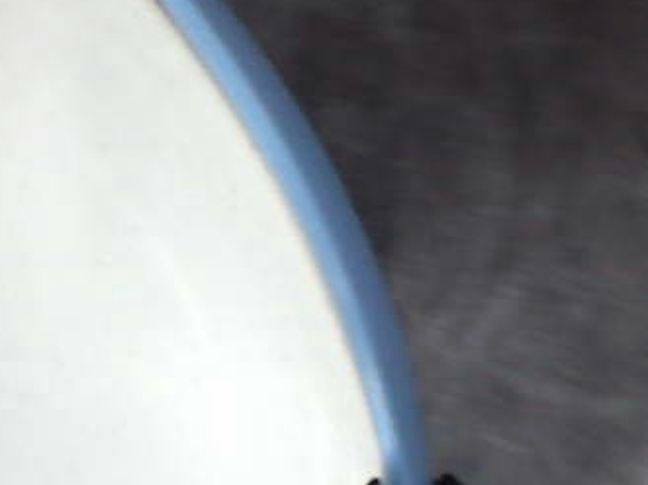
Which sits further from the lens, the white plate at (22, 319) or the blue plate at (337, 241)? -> white plate
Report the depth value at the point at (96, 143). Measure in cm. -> 14.2
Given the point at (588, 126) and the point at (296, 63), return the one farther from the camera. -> point at (296, 63)
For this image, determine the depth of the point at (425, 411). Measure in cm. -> 17.3
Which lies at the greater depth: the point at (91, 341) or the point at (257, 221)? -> point at (91, 341)
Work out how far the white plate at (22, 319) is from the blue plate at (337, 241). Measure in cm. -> 8.4
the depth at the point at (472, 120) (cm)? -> 15.4
